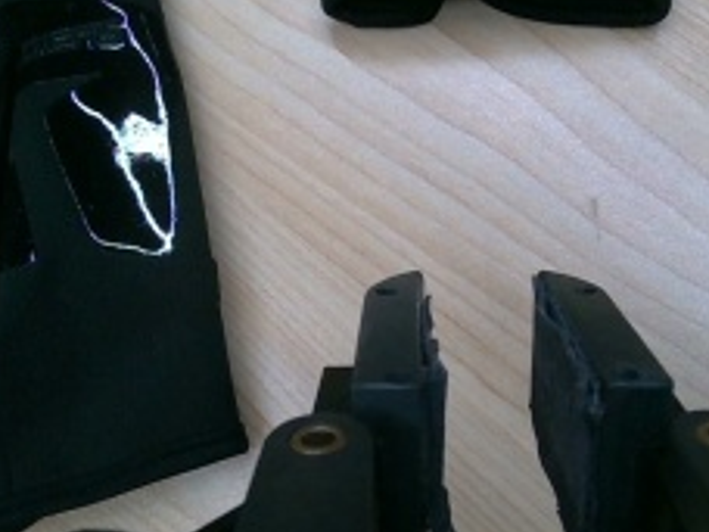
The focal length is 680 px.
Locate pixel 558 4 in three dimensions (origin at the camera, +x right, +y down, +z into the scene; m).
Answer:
(0.049, -0.063, 0.160)

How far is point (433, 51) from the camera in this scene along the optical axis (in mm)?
167

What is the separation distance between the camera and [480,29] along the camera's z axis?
0.544ft

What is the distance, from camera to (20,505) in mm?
151

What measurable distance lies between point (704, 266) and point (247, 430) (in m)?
0.110

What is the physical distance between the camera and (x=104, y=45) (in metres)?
0.171

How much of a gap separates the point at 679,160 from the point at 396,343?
10.3 centimetres

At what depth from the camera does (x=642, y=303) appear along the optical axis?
146 mm

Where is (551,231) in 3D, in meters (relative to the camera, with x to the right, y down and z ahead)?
(0.046, -0.008, 0.153)

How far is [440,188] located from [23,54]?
105mm

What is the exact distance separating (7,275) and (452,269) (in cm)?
10.1

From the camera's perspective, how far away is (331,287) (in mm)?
158

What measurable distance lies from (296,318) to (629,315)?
0.076 m

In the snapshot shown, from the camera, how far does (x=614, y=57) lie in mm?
159

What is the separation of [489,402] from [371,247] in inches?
1.76

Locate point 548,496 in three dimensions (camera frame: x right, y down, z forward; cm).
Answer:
(4.2, 5.0, 14.1)

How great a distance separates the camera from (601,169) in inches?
6.06

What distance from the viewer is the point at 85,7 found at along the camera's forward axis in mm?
173
